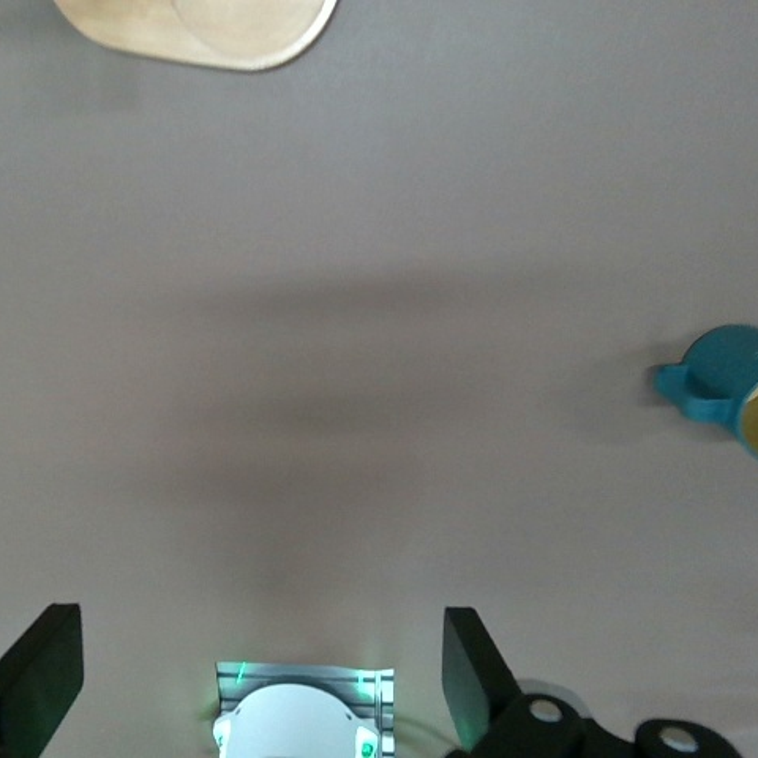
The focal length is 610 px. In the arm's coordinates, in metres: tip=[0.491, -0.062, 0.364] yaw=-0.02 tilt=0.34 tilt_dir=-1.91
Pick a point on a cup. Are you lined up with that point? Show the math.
Cup: pixel (738, 379)
Spot straight below the gripper: (338, 281)
Gap right in the image ≈ 0.282 m
Gap up in the image ≈ -0.047 m
Image right, in the arm's axes = (cos(yaw), sin(yaw)) = (cos(-0.02), sin(-0.02)) = (1.000, -0.020)
Image up, in the arm's axes = (-sin(yaw), cos(yaw)) = (0.020, 1.000)
Move = gap right · image right + gap up · image up = 0.282 · (1.000, -0.020) + (-0.047) · (0.020, 1.000) = (0.281, -0.053) m
New position = tip + move = (0.491, -0.062) + (0.281, -0.053) = (0.772, -0.115) m
Length of the move = √(0.281² + (-0.053)²) = 0.286 m
Lined up (within 0.02 m)? 0.286 ≥ 0.02, so no
